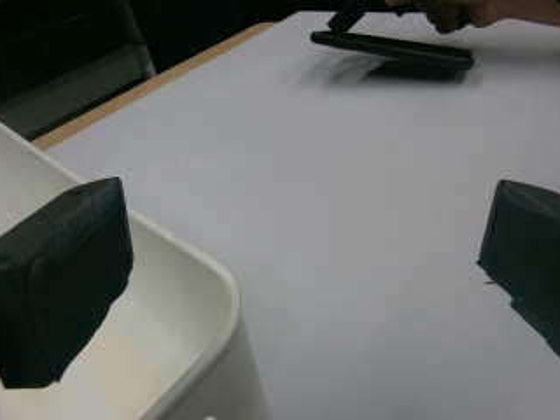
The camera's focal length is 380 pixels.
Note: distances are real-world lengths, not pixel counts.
The spot at pixel (102, 23) lies at a distance from the spot at pixel (340, 28) of about 1874 millimeters.
The spot at pixel (559, 49) lies at a distance from the spot at pixel (79, 310) of about 513 millimeters.
The spot at pixel (100, 79) lies at a distance from the spot at pixel (46, 223) of about 1902 millimeters.
